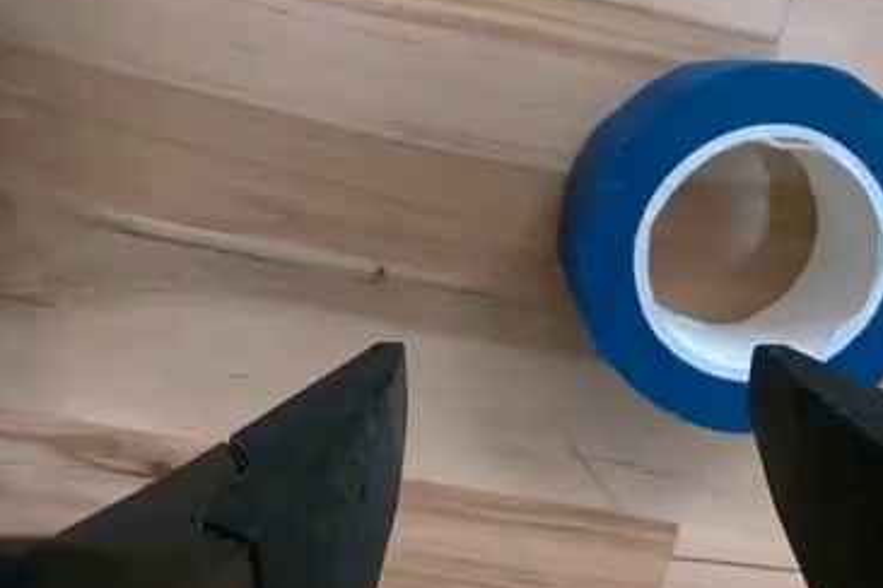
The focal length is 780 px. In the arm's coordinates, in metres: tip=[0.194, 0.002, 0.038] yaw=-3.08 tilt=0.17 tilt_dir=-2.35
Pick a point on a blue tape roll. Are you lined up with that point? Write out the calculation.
Blue tape roll: pixel (761, 244)
Going straight down, the gripper lands at: (528, 293)
Gap right in the picture ≈ 0.046 m
Gap up in the picture ≈ 0.009 m
Picture right, in the arm's axes = (cos(yaw), sin(yaw)) = (cos(-3.08), sin(-3.08)) = (-0.998, -0.062)
Picture up, in the arm's axes = (-sin(yaw), cos(yaw)) = (0.062, -0.998)
Move = gap right × picture right + gap up × picture up = 0.046 × (-0.998, -0.062) + 0.009 × (0.062, -0.998) = (-0.045, -0.012) m
New position = tip + move = (0.194, 0.002) + (-0.045, -0.012) = (0.149, -0.010) m
Distance to move = √((-0.045)² + (-0.012)²) = 0.047 m
Lined up (within 0.02 m)? 0.047 ≥ 0.02, so no
